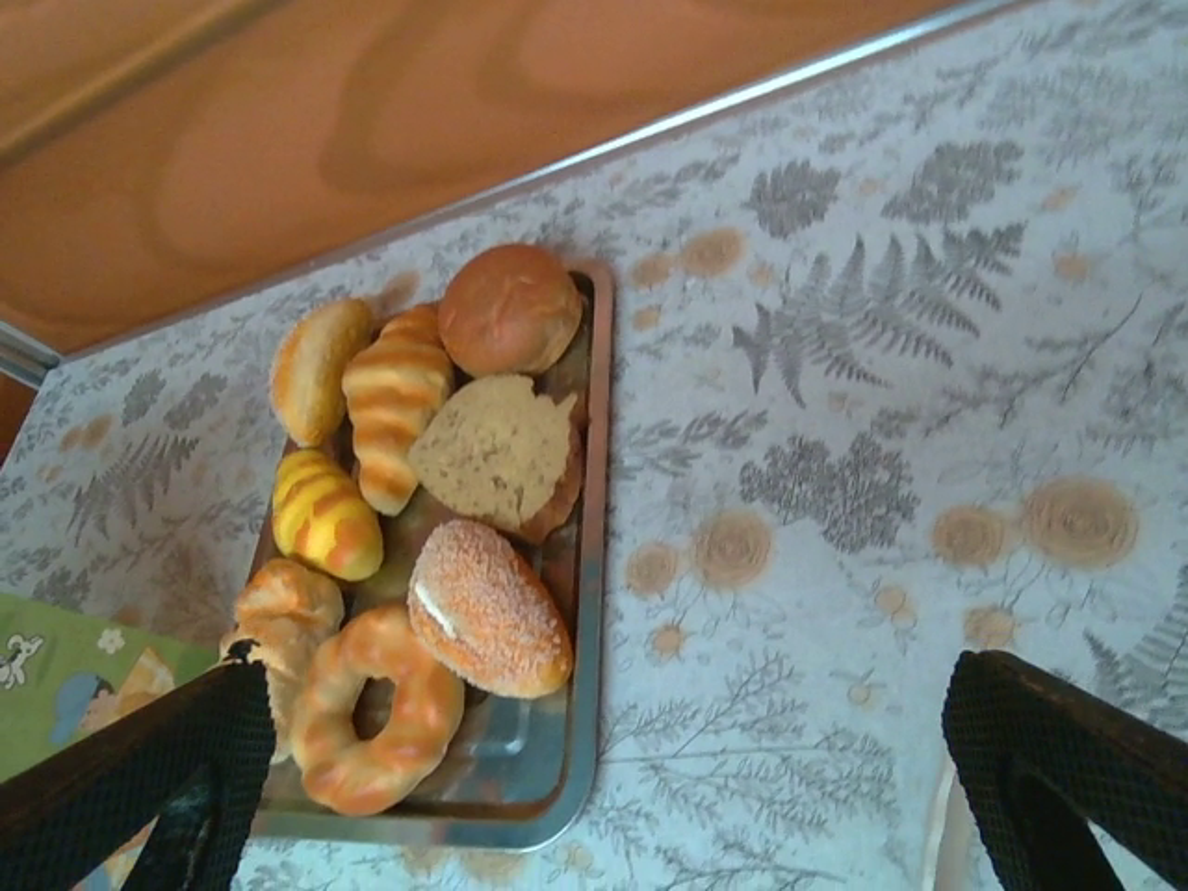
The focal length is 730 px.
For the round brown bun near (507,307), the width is 9 centimeters.
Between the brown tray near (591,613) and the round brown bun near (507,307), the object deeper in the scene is the round brown bun.
